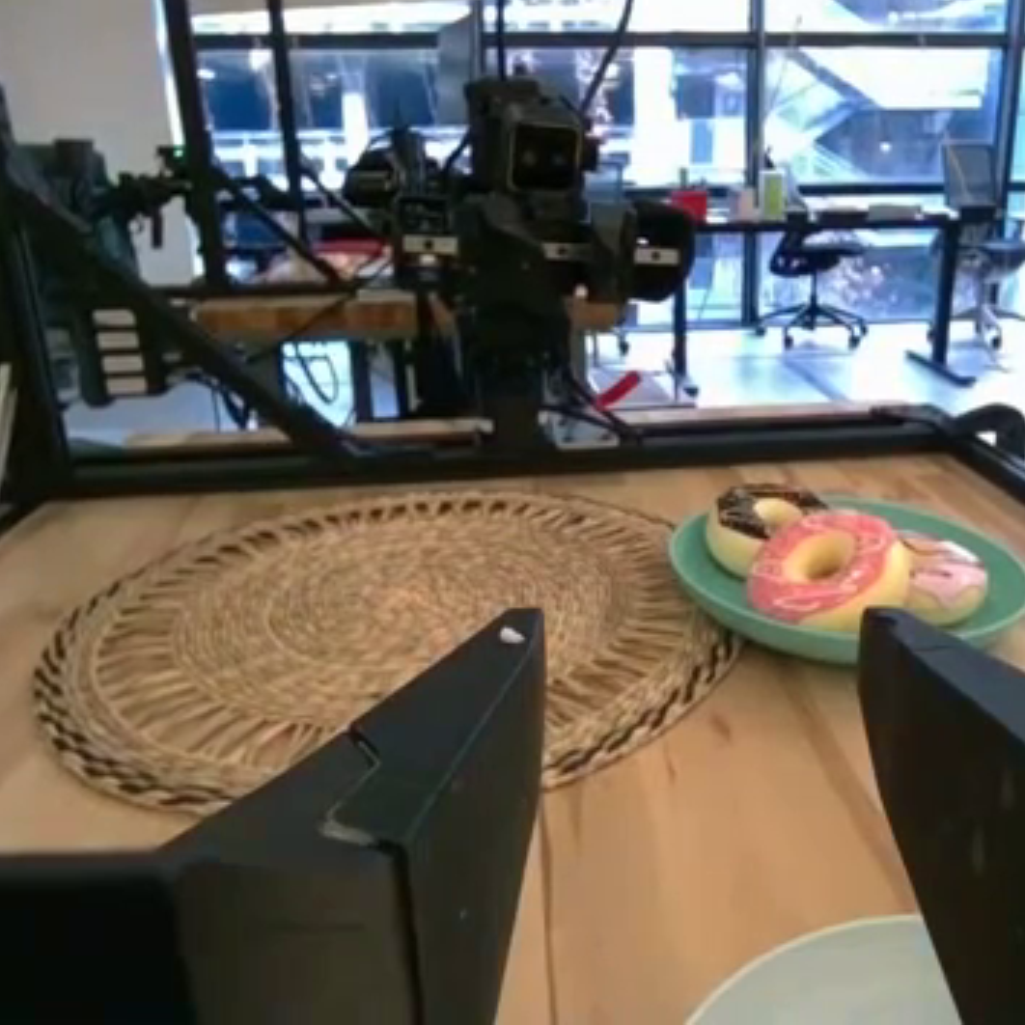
[request] How wide should I open the fingers to get around the pink donut at <832, 560>?
[reply] Close to 3.1 in.
[request] The teal plate is how far from the camera?
[reply] 20.5 in, roughly.
[request] Along the viewing direction, how far away is the pink donut at <832, 560>?
[reply] Maybe 19.6 in.
[request] How far would I have to move to get from the teal plate at <716, 592> to the pink donut at <832, 560> in a straight line?
[reply] I get 2.6 in.
